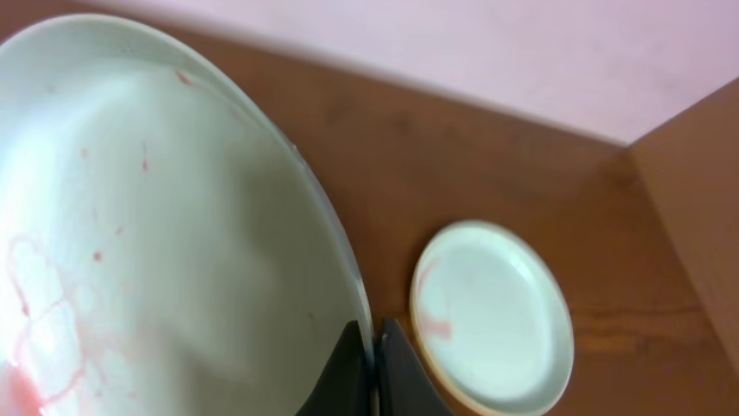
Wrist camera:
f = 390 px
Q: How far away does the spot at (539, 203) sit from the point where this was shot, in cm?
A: 54.5 cm
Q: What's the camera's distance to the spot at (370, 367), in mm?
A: 74 mm
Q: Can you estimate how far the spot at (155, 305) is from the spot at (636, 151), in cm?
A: 79.7 cm
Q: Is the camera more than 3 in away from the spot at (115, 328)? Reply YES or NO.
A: YES
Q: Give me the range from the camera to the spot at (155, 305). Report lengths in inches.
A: 5.5 in
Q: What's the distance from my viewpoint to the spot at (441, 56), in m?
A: 0.502 m
